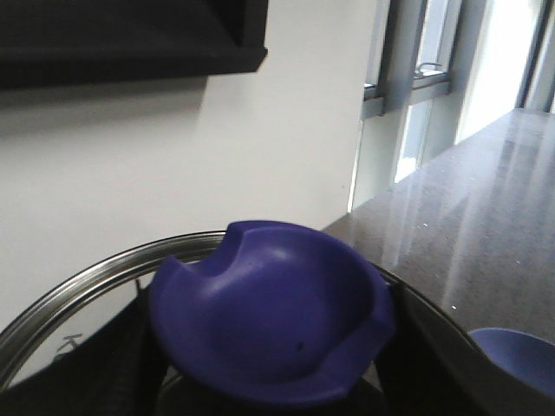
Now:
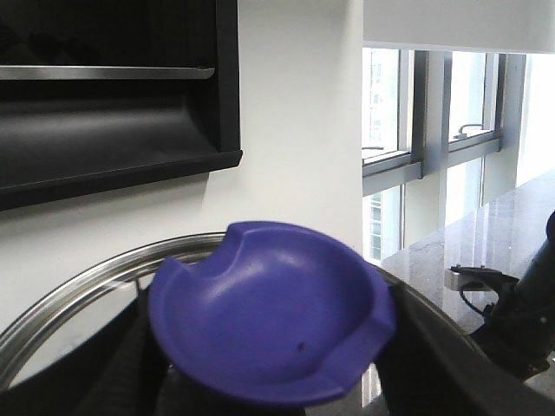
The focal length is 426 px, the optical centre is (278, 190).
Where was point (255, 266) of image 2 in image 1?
moved
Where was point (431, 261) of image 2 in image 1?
[418, 204]
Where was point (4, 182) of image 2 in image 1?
out of view
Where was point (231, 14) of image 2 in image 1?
out of view
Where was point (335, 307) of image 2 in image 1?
moved
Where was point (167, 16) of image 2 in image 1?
out of view
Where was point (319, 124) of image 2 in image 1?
[334, 31]
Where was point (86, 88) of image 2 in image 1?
out of view
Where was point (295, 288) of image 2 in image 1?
moved
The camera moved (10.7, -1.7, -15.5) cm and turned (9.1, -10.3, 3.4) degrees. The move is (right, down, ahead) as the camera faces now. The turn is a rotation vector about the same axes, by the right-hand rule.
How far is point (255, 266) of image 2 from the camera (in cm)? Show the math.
Match in image 1: it moved, so can't triangulate
Estimated depth ≈ 12.9 cm
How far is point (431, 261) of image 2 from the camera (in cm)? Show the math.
Match in image 1: (418, 204)
Lens distortion: small
Corrected for the turn = (418, 204) rotated by (-9.1, 10.3, -3.4) degrees = (516, 265)
Parallax in x = 516 − 431 = 85 px
Pixels from centre = 516 − 278 = 238 px
Depth = (focal length × move right − pixels from centre × move ahead) ÷ parallax = (426 × 10.7 − 238 × (-15.5)) ÷ 85 = (4558.2 − (-3689)) ÷ 85 = 8247.2 ÷ 85 = 97.0 cm
